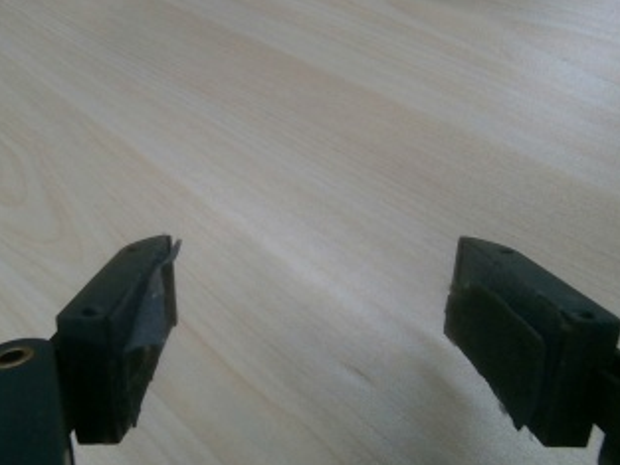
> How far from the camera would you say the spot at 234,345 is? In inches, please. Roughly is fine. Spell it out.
five inches
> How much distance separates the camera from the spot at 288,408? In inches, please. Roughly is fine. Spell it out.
five inches
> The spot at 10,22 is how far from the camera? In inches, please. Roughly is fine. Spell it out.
nine inches
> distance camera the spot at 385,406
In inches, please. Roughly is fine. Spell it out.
five inches
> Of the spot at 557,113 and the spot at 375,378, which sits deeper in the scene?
the spot at 557,113
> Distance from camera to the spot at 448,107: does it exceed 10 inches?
no
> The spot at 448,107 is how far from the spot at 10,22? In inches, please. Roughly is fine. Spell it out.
ten inches
